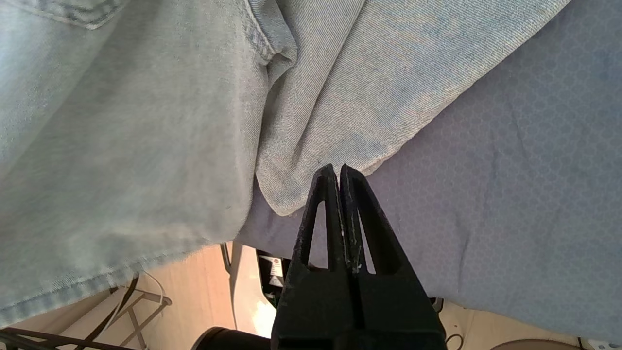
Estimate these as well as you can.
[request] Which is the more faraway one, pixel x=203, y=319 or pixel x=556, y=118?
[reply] pixel x=203, y=319
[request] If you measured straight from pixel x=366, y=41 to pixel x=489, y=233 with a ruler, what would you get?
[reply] 188 millimeters
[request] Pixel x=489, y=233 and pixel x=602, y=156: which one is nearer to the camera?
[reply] pixel x=602, y=156
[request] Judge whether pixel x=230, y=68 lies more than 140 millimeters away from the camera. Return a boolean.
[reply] true
